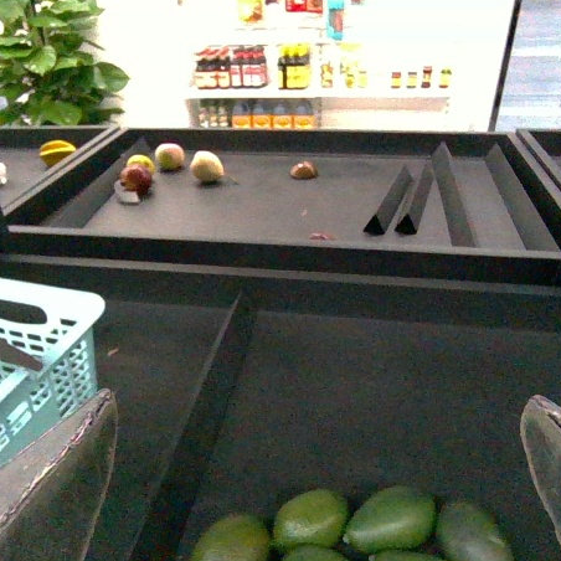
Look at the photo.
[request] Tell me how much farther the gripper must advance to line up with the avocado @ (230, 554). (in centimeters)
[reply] 20.2 cm
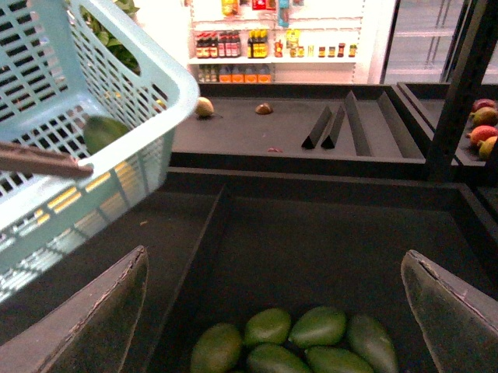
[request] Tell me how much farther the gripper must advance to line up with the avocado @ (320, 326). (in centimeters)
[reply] 23.2 cm
